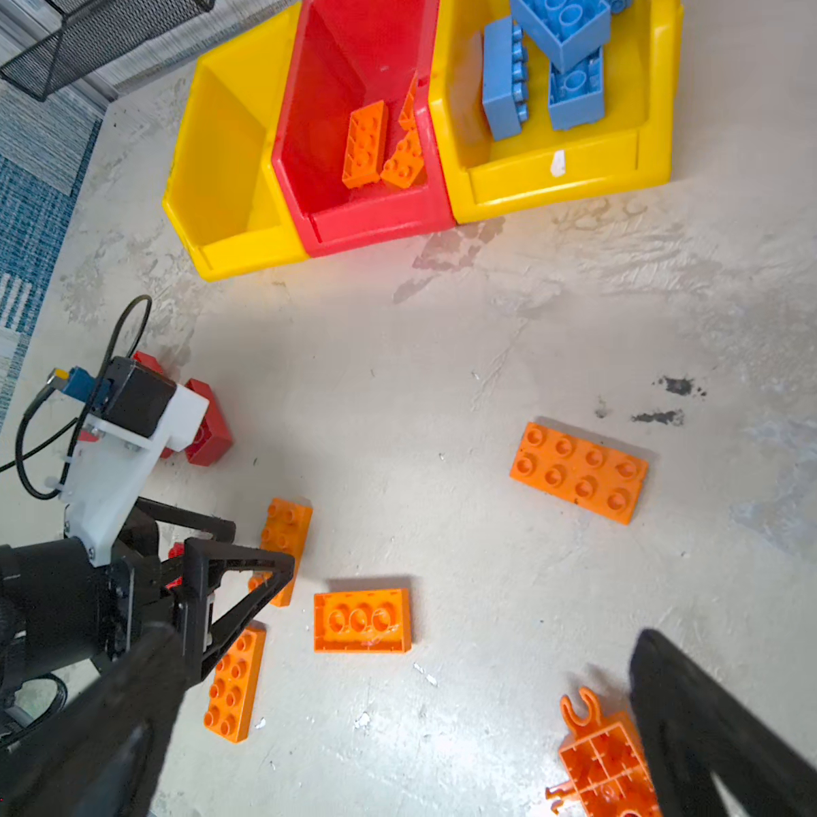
### From the camera's angle, does the orange lego seen at 574,469 head right if it's pushed at the orange brick seen at 233,685?
No.

### Suppose a fan blew on the orange brick seen at 233,685 from the side that faces the centre of the picture. Which way would it get pushed, right or left?
Left.

